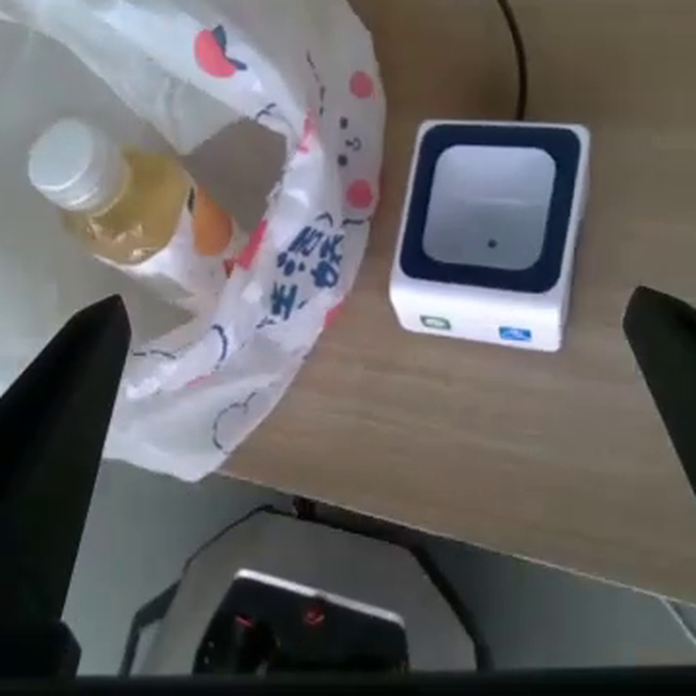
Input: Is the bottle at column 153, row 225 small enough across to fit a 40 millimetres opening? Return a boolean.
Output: false
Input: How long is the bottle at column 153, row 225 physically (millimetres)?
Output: 113 millimetres
